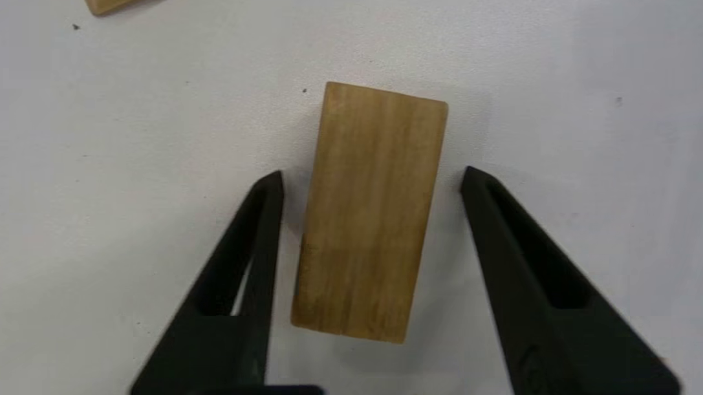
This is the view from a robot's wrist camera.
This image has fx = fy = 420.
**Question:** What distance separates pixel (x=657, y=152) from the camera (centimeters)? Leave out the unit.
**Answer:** 12.1

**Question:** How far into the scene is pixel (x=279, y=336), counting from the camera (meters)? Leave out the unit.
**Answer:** 0.128

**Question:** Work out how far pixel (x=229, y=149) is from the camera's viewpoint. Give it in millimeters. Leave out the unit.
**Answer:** 120

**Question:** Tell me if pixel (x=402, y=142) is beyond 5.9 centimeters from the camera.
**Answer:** Yes.

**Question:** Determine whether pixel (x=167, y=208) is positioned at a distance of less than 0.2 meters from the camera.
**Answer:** Yes.

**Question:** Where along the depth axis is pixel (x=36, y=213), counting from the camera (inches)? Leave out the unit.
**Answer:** 4.8

